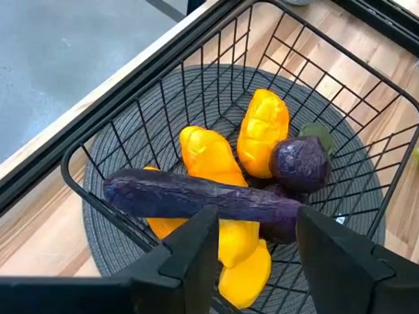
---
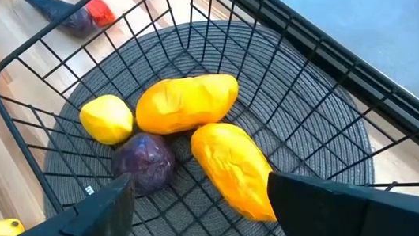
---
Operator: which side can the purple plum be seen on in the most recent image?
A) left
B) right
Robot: A
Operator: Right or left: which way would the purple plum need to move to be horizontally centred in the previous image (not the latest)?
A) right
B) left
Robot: B
